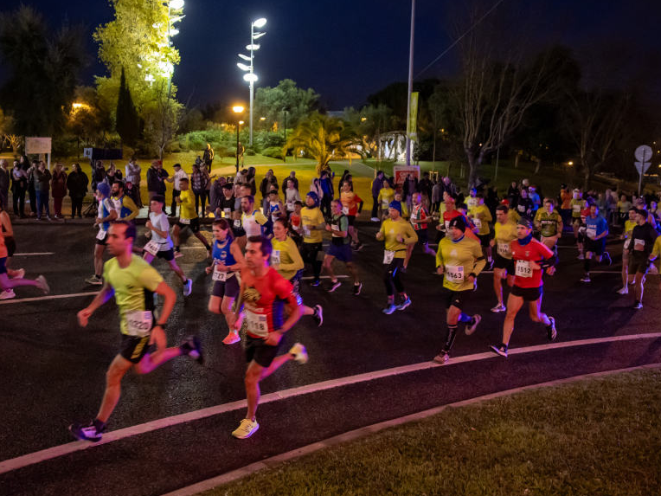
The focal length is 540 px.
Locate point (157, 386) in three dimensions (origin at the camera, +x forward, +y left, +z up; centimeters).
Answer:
(618, 198, -159)

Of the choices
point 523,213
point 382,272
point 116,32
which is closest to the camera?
point 382,272

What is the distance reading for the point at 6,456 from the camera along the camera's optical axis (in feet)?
15.2

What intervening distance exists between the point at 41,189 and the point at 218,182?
239 inches

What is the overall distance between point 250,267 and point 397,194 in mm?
7115

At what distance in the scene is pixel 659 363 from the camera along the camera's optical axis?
25.0 feet

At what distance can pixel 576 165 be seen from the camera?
4891 centimetres

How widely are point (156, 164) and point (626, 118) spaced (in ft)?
117

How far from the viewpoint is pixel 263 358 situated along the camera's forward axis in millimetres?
5045

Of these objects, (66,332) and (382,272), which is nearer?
(66,332)

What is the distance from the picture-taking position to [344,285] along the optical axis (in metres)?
11.4

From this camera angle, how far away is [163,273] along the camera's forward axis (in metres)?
11.6

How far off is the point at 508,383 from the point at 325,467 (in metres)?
3.09

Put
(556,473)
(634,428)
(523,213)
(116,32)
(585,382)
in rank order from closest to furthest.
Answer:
(556,473)
(634,428)
(585,382)
(523,213)
(116,32)

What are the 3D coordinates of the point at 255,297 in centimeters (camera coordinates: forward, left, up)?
(512, 71, -47)

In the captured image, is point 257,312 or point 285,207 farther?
point 285,207

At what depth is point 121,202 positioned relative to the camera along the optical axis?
9.78 m

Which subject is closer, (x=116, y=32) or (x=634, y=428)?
(x=634, y=428)

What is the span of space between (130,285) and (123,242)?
0.40m

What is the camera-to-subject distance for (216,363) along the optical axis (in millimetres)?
6889

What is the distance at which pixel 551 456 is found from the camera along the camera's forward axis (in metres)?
4.91

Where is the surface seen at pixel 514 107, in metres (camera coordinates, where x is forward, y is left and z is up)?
(35.83, -12.06, 9.23)

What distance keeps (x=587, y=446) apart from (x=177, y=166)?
1519cm
